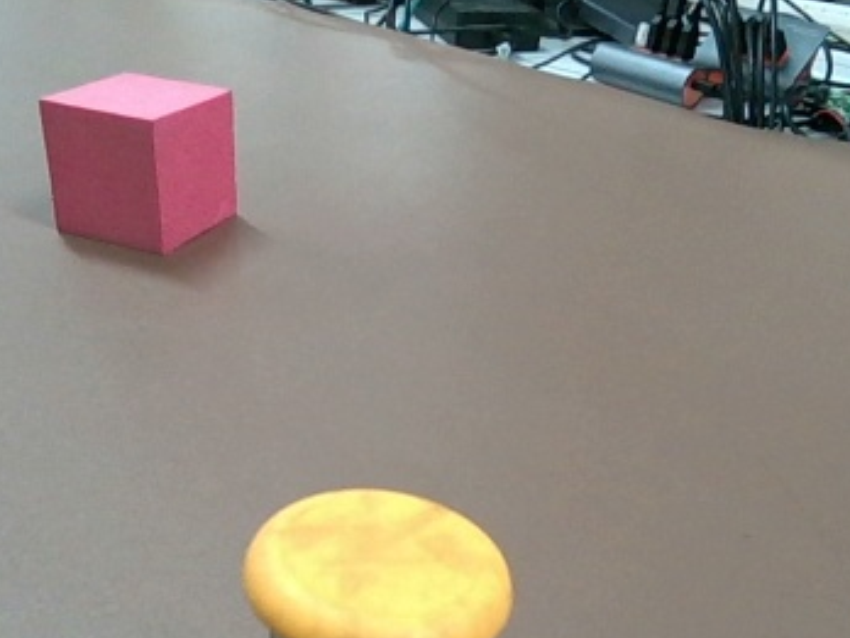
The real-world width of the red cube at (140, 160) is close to 0.08 m.
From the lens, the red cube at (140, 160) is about 0.39 m away.
